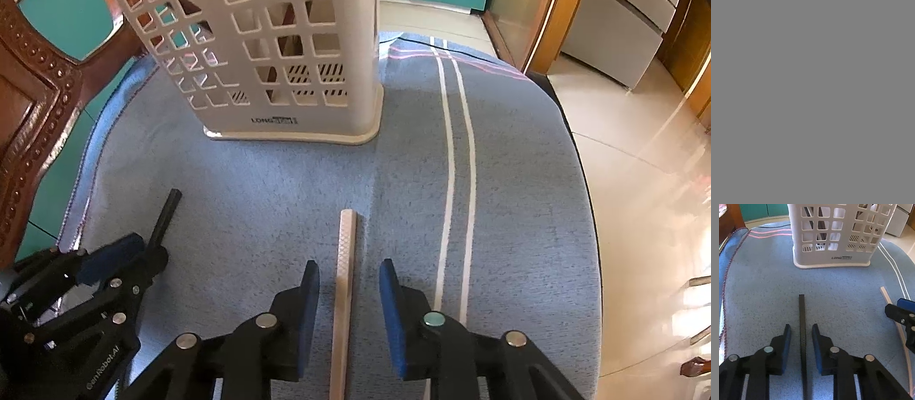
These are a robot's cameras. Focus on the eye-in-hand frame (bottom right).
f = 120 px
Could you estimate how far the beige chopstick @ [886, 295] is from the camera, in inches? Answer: Looks like 6.2 inches.
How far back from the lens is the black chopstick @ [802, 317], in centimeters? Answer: 13.0 centimeters.
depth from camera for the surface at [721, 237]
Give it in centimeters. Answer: Estimated at 10.6 centimeters.
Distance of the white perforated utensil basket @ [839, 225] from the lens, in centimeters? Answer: About 11.5 centimeters.
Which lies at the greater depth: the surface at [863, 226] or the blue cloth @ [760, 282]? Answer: It's the blue cloth @ [760, 282].
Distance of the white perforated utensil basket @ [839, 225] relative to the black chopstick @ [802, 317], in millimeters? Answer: Roughly 117 millimeters in a straight line.
